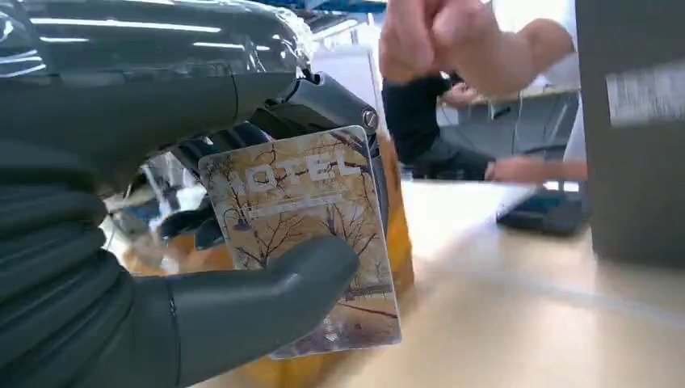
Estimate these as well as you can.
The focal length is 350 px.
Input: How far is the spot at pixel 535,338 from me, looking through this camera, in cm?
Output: 22.5 cm
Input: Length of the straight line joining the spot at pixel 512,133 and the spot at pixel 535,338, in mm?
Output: 2532 mm
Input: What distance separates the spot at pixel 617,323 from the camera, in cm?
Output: 22.3 cm
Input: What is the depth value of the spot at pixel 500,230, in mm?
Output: 384 mm
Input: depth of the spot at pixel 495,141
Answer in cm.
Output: 252.5 cm
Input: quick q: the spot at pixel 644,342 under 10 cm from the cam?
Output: no
